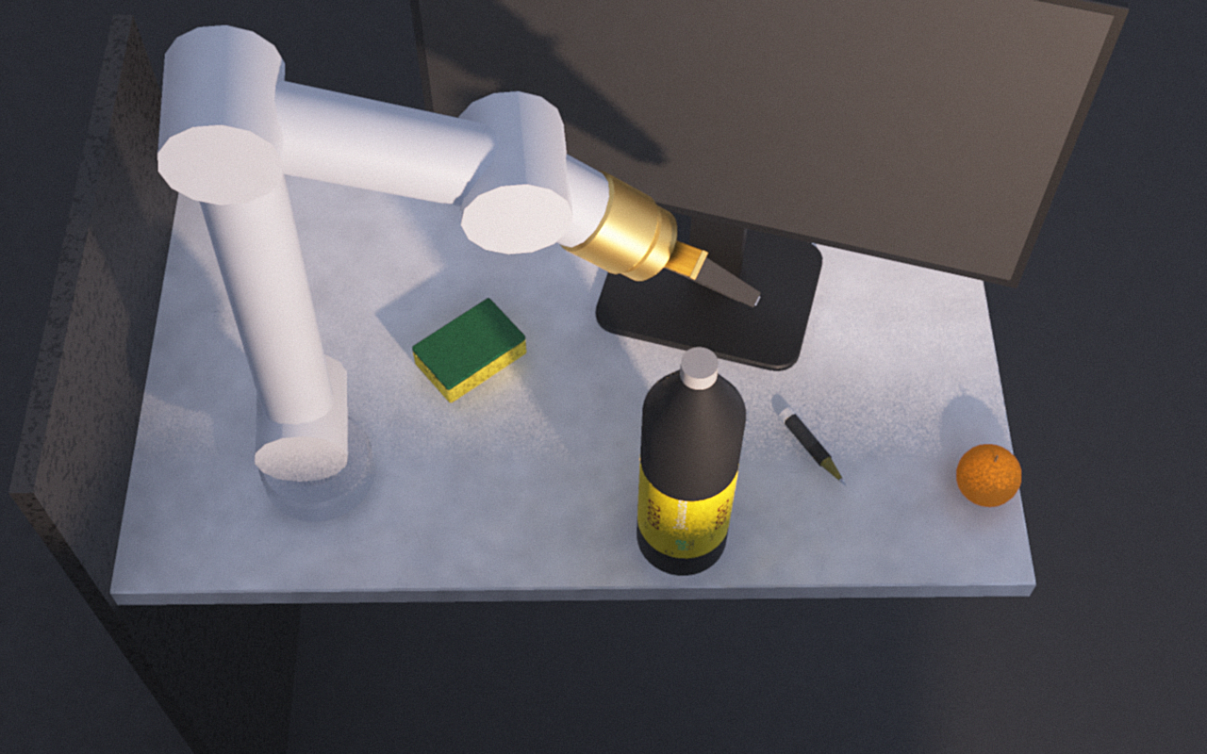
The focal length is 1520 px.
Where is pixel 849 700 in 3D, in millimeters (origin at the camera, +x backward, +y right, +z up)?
(-2317, 373, -492)

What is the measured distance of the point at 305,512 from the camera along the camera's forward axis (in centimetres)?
146.6

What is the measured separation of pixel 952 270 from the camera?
4.887ft

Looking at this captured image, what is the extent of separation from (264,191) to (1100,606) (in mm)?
1745

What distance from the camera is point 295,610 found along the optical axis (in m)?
2.35

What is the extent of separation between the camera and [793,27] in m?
1.28

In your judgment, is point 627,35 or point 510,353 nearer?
point 627,35

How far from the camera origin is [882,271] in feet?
5.40

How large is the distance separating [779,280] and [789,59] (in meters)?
0.36

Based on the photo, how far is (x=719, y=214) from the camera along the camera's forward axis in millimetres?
1516

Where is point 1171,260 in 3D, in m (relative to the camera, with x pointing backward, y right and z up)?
(-2.755, 1.026, 0.210)

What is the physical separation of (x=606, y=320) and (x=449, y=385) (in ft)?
0.61

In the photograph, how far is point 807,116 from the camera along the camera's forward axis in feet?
4.48

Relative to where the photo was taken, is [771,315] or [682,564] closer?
[682,564]

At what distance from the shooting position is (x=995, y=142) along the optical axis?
1.33 meters

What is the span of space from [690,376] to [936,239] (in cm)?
37.5

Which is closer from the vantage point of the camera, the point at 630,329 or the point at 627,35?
the point at 627,35
